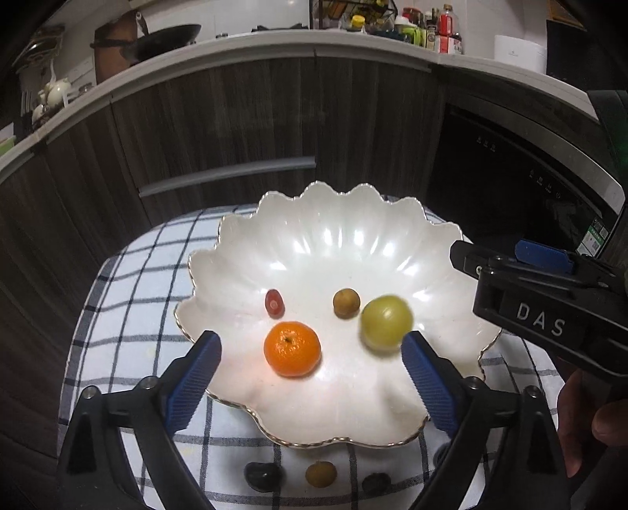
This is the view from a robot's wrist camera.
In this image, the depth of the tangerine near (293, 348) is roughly 17.6 centimeters.
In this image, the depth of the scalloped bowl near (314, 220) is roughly 29.6 centimeters.
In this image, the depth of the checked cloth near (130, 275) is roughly 27.7 centimeters.
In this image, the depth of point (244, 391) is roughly 15.3 centimeters.
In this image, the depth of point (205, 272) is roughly 21.5 centimeters.
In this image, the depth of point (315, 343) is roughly 18.5 centimeters.
